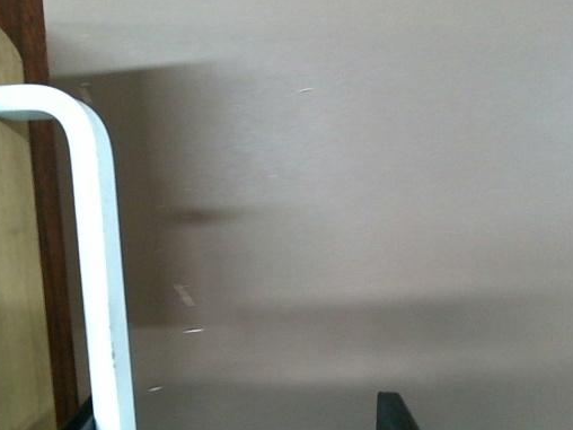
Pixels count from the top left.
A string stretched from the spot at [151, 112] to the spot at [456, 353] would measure 243 millimetres.
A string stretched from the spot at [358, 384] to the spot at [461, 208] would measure 127 millimetres.
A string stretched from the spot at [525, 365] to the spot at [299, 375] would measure 139 millimetres.
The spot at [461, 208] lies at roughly 267 millimetres from the camera.
